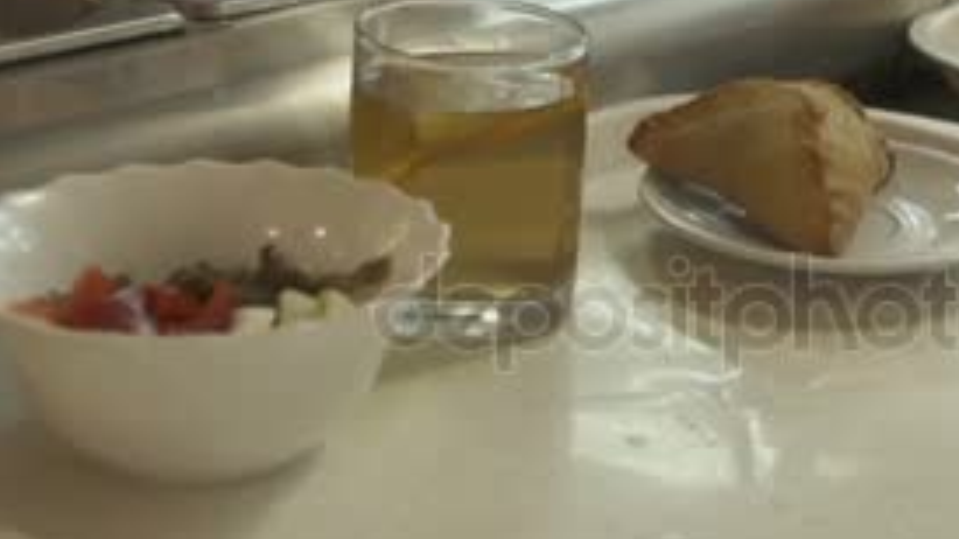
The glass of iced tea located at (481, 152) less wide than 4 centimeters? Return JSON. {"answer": false}
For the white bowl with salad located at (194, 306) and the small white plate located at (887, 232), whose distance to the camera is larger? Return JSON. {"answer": "small white plate"}
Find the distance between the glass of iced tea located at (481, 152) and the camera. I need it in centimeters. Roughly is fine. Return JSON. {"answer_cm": 89}
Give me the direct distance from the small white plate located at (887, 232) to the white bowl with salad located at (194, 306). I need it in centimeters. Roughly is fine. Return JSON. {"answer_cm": 26}
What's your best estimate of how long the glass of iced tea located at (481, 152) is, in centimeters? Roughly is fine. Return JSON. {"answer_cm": 11}
